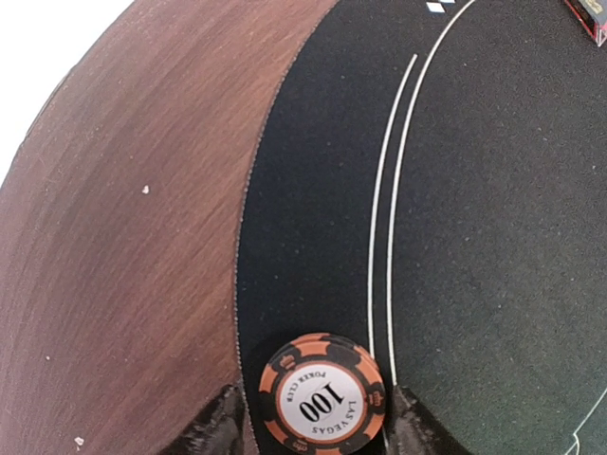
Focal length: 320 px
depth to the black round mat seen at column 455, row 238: 0.10 metres.
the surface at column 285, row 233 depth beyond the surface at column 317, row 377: 0.02 metres.
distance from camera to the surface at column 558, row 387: 0.08 metres.
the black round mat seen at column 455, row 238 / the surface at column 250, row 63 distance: 0.11 metres.
